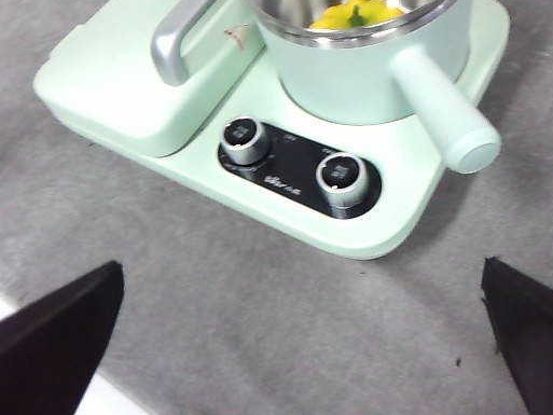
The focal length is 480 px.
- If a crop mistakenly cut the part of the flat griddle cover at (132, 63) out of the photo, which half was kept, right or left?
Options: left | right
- right
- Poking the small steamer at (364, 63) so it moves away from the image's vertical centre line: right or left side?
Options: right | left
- left
